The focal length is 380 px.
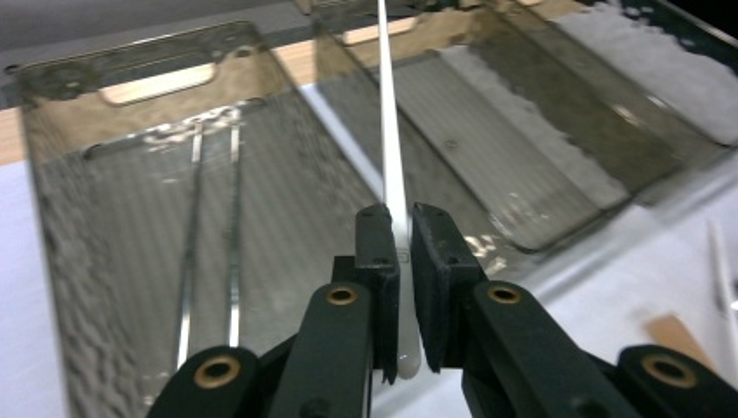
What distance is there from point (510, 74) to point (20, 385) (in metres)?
0.41

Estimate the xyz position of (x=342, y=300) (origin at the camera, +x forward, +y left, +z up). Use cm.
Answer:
(7.1, 0.5, -1.7)

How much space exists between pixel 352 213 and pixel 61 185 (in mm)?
173

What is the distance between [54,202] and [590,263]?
0.35 meters

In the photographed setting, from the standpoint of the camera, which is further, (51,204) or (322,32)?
(322,32)

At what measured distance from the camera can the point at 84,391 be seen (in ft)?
0.48

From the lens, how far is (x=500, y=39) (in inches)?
13.45

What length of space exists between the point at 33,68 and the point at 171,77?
0.268ft

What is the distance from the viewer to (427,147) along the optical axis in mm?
234

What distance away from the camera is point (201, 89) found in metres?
0.31

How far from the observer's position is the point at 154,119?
31.3cm

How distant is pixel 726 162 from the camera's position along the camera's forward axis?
36.3 cm

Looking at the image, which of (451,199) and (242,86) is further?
(242,86)

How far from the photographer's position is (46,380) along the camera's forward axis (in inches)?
8.14

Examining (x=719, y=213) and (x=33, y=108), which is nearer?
(x=33, y=108)

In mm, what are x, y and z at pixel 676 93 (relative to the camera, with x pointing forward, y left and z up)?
(392, -321, 122)

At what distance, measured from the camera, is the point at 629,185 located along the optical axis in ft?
0.93
